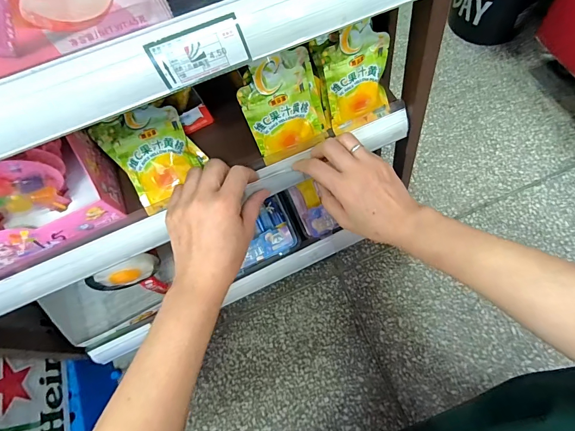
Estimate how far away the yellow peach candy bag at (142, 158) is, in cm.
38.6
